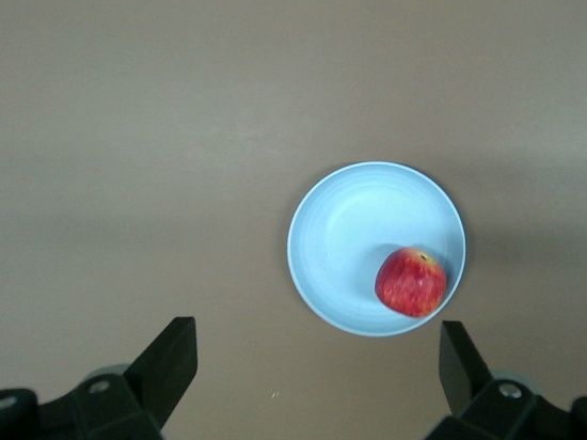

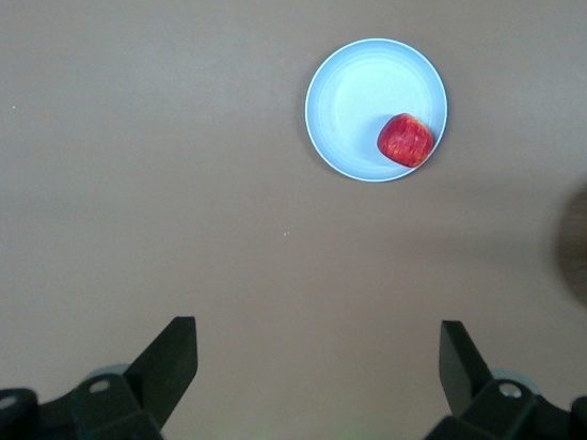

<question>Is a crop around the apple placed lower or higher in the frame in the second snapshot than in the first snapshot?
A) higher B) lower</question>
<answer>A</answer>
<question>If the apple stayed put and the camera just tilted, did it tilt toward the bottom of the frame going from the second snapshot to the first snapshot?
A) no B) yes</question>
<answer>A</answer>
